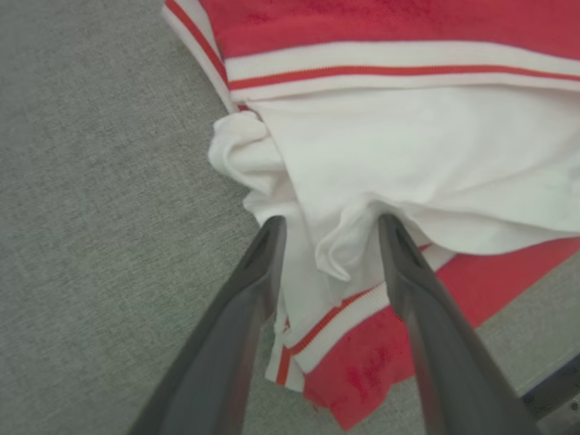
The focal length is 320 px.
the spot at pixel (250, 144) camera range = 116 mm
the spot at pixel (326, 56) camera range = 120 mm
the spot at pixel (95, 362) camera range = 132 mm
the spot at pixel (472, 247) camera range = 110 mm
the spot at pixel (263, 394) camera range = 130 mm
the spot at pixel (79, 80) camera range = 143 mm
